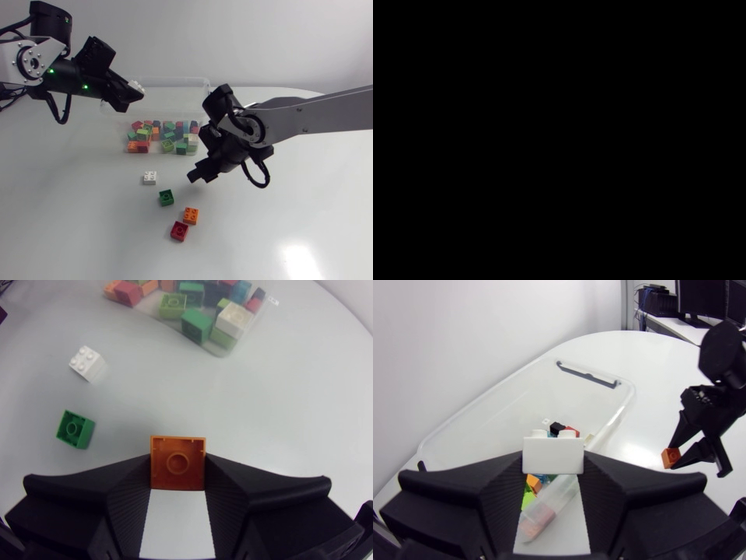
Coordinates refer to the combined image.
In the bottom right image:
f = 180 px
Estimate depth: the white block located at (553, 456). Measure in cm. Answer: Around 9.5 cm.
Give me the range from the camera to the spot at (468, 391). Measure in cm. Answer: Around 52.2 cm.
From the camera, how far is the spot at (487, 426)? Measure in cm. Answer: It's 27.5 cm away.
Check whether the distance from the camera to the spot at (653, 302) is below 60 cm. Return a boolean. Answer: False
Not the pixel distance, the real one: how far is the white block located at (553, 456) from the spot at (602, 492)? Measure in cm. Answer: They're about 3.8 cm apart.
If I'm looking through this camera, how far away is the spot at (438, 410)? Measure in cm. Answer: The camera is 45.3 cm from the spot at (438, 410).
